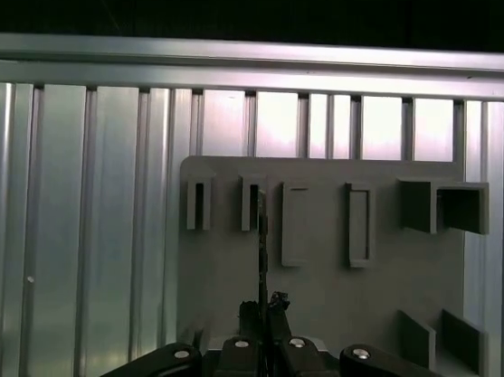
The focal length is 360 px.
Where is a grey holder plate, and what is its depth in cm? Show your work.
Position in the image: (366, 278)
Endpoints: (179, 262), (462, 269)
Apparent span = sqrt((462 - 179)**2 + (269 - 262)**2) = 283 px
Real span ~ 20.6 cm
Depth = focal length * real span / apparent span = 360 * 20.6 / 283 = 26.2 cm
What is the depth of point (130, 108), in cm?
26.4
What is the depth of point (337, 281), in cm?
25.7
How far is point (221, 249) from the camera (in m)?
0.256
